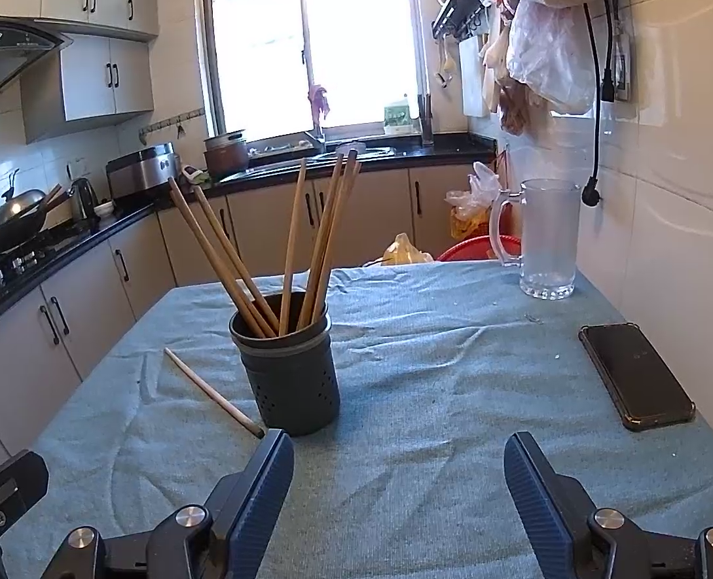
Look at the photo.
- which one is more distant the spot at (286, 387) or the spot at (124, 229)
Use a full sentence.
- In terms of distance to the camera, between the spot at (286, 387) and the spot at (124, 229) the larger belongs to the spot at (124, 229).
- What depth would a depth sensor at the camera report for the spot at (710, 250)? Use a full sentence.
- The image puts the spot at (710, 250) at a depth of 1.2 feet.
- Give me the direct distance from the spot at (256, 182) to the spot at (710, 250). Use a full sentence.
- A straight line from the spot at (256, 182) to the spot at (710, 250) would be 4.9 feet long.
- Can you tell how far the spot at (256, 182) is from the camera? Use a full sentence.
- From the viewpoint of this photo, the spot at (256, 182) is 5.0 feet away.
